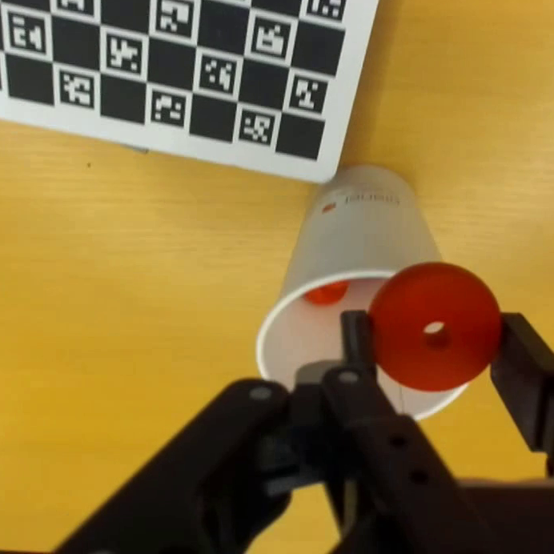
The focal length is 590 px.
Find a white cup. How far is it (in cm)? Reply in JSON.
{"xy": [366, 236], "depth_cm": 23.0}
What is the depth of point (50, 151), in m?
0.30
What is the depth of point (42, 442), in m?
0.45
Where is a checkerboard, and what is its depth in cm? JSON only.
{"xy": [187, 66], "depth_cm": 25.4}
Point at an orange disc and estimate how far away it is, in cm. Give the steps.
Location: (433, 311)
Edge pixels: (428, 263), (445, 390)
Span in pixels = sqrt((445 - 428)**2 + (390 - 263)**2) = 128 px
Physical span ~ 3.6 cm
Distance from the camera = focal length * physical span / span in pixels = 590 * 3.6 / 128 = 16.6 cm
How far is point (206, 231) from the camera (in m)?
0.33
